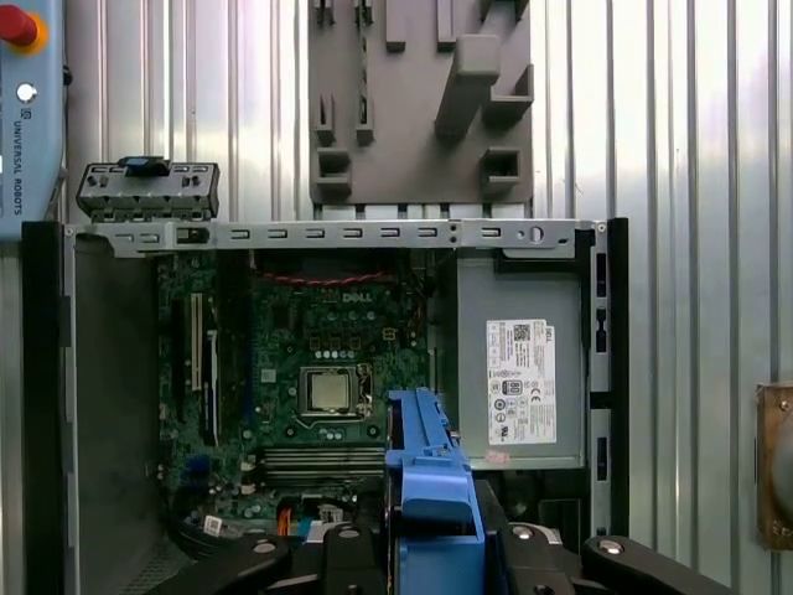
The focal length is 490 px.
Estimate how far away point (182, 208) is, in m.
0.331
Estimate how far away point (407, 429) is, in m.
0.187
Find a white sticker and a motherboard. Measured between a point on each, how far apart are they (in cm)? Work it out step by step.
White sticker: at (521, 373), depth ≈ 30.5 cm
Motherboard: at (324, 360), depth ≈ 44.0 cm
Difference in the image plane ≈ 14.3 cm
Depth difference = 44.0 − 30.5 = 13.5 cm
Straight-line distance = √(difference in the image plane² + depth difference²) = √(14.3² + 13.5²) = 19.7 cm
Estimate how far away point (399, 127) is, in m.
0.450
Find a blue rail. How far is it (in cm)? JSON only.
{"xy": [428, 476], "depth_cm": 12.9}
